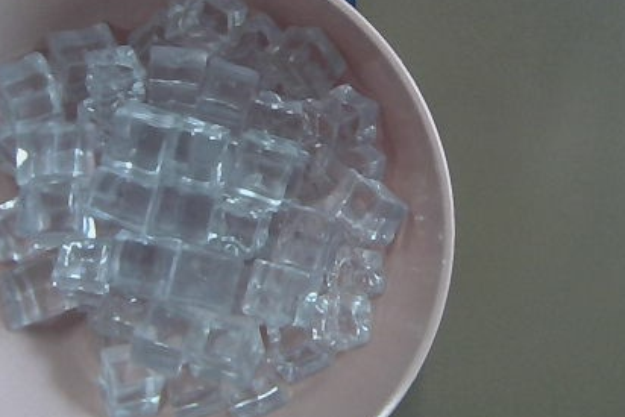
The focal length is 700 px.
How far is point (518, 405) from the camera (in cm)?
33.6
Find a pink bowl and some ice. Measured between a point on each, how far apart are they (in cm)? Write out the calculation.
Pink bowl: at (14, 396), depth ≈ 26.7 cm
Ice: at (131, 388), depth ≈ 28.3 cm
Gap in the image plane ≈ 4.0 cm
Depth gap = 28.3 - 26.7 = 1.6 cm
Distance = √(gap in the image plane² + depth gap²) = √(4.0² + 1.6²) = 4.3 cm
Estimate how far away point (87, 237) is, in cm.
27.1
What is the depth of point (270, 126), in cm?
27.9
